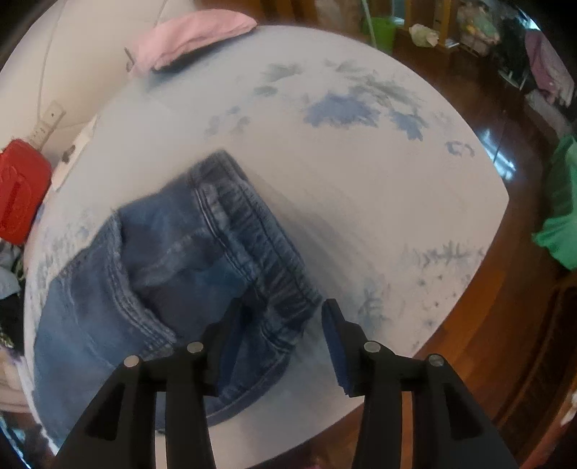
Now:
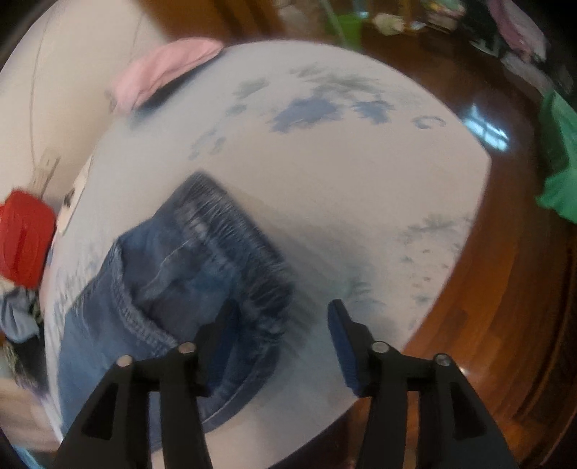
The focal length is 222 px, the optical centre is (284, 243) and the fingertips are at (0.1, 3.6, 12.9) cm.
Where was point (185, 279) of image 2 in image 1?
[194, 269]
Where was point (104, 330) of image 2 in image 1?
[93, 310]
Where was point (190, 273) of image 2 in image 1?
[202, 265]
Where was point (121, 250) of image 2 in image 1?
[121, 225]
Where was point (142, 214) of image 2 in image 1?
[147, 186]
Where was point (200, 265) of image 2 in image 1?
[215, 258]
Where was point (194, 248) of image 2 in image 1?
[211, 238]
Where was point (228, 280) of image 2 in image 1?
[246, 281]
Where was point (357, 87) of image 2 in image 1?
[394, 96]
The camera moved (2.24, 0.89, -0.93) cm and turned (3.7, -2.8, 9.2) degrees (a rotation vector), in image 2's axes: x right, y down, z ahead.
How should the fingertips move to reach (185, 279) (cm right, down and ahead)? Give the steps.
Match in image 1: (194, 269)
Lens distortion: too large to triangulate
Depth by eye ≈ 13.8 cm
Right of the camera ≈ -6.7 cm
Down from the camera ≈ 2.4 cm
From the fingertips = (right, down, depth) - fingertips = (-6.7, 2.4, 13.8) - (0.1, 3.6, 12.9) = (-6.8, -1.2, 0.9) cm
Between the fingers? no
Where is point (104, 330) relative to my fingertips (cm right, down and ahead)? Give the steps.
Match in image 1: (93, 310)
Lens distortion: noticeable, but triangulation still works here
Without the rotation = (93, 310) rotated by (-3.7, 2.8, -9.2) degrees = (120, 352)
Parallax in y = 352 - 330 = 22 px
Pixels from centre = 352 - 243 = 109 px
Depth = (focal length · move down - pixels from centre · move ahead) / parallax = (222 · 0.89 - 109 · (-0.93)) / 22 = (197.58 - (-101.37)) / 22 = 298.95 / 22 = 13.6 cm
Right of the camera ≈ -15.9 cm
Down from the camera ≈ 7.7 cm
From the fingertips = (right, down, depth) - fingertips = (-15.9, 7.7, 13.6) - (0.1, 3.6, 12.9) = (-16.0, 4.1, 0.7) cm
Between the fingers? no
